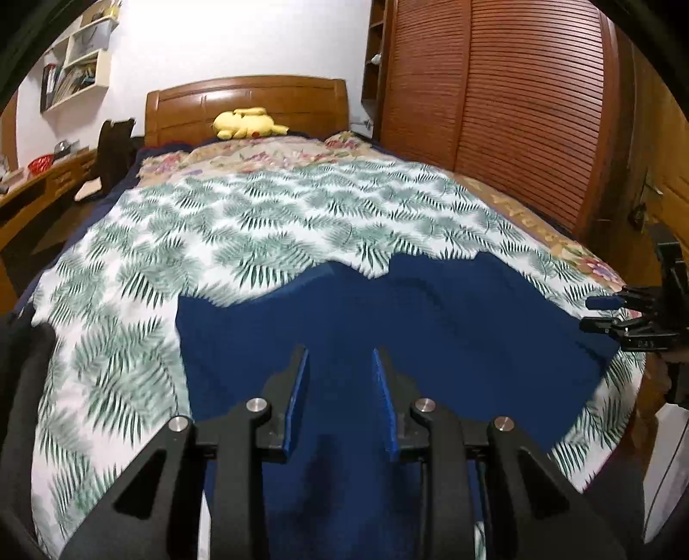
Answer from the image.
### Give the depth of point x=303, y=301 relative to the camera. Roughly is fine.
~32 cm

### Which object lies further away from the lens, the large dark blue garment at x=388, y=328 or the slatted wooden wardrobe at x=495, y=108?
the slatted wooden wardrobe

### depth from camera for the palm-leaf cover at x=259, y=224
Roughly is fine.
~52 cm

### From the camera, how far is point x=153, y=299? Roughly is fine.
~30 cm

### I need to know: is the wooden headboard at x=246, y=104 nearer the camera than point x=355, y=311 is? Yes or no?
no

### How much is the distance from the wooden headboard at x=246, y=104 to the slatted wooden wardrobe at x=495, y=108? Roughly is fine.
~149 cm

